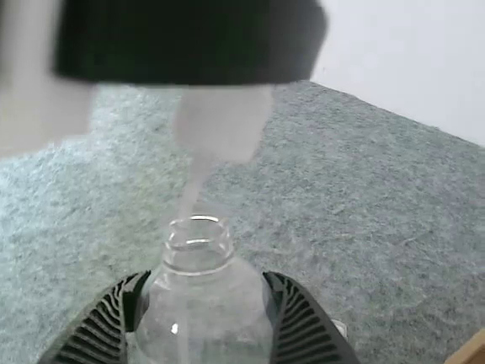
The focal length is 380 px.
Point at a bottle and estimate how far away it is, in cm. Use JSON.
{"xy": [199, 277], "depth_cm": 12.1}
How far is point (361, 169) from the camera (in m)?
0.371
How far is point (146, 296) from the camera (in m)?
0.116
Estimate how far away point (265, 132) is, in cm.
41.7
